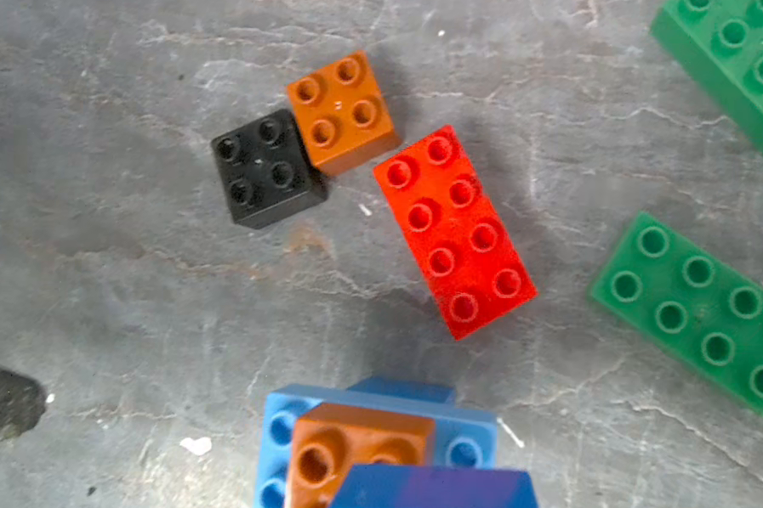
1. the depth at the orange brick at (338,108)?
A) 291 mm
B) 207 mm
B
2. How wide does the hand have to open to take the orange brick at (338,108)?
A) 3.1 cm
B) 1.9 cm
A
